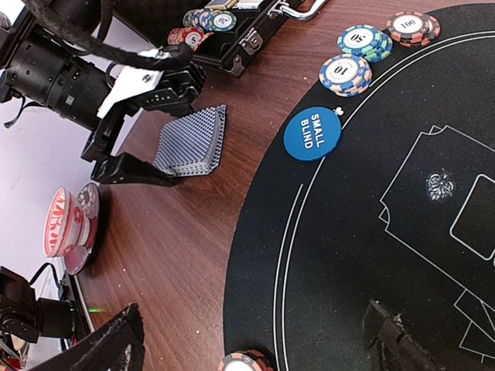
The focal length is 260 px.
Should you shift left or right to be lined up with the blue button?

right

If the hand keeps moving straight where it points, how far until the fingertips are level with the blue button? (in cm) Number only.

14

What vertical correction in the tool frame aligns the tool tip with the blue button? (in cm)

up 4

